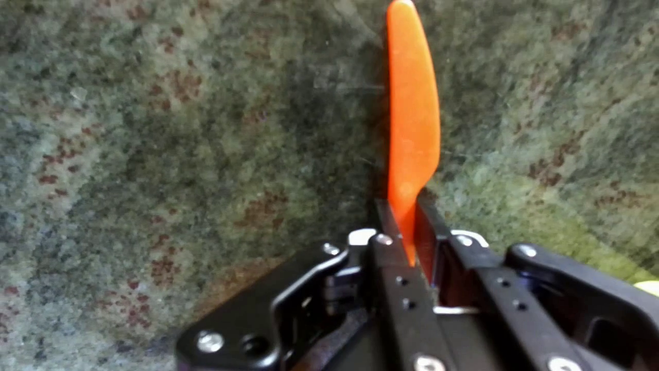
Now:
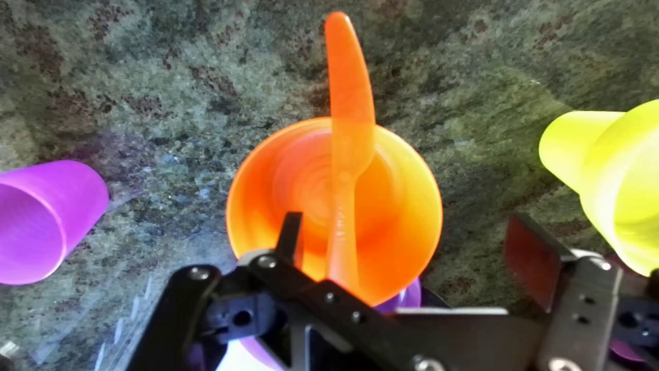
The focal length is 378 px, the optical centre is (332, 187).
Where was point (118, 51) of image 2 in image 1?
out of view
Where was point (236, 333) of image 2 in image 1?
on the gripper
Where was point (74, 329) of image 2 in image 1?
out of view
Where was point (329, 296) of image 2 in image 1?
on the gripper
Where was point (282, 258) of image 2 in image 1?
on the gripper
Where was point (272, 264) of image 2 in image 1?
on the gripper
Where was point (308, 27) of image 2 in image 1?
[132, 277]
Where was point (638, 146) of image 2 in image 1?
out of view
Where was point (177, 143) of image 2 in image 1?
out of view
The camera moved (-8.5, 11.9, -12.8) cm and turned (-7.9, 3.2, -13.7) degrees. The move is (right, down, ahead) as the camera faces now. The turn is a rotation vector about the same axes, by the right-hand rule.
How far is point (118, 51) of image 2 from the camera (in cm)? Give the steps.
Match in image 1: out of view, so can't triangulate
Depth by eye ≈ 29.3 cm
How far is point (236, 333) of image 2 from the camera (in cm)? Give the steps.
Match in image 1: it moves with the camera, so can't triangulate
Depth by eye ≈ 11.4 cm
